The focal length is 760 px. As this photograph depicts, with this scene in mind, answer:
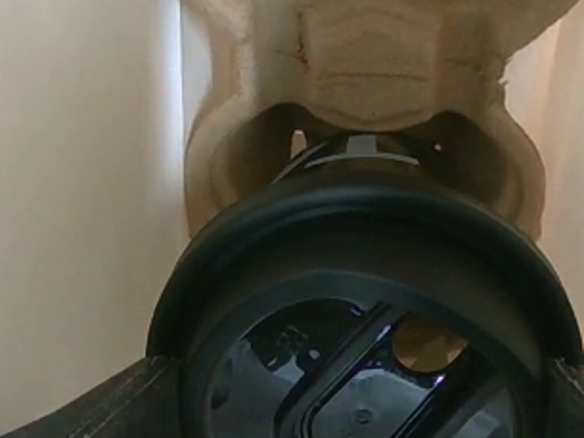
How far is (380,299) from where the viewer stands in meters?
0.124

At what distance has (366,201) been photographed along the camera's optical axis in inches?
5.28

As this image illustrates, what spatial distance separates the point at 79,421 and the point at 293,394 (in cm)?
4.1

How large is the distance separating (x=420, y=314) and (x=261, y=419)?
38 millimetres

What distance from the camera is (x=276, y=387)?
13.8cm

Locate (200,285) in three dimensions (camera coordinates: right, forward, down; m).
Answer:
(-0.017, 0.140, 0.012)

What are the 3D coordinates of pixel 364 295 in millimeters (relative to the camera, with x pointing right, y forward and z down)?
(12, 125, 13)

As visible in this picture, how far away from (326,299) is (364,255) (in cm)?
1.1

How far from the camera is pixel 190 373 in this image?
0.136 m

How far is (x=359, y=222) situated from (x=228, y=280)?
2.5 centimetres

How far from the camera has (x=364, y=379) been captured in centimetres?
13.6

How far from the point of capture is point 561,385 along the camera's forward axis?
128mm

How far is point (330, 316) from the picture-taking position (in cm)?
13.3

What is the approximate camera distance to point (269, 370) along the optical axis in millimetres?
137

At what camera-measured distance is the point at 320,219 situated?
0.446 feet

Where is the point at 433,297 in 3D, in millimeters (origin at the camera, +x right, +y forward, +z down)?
(24, 123, 13)
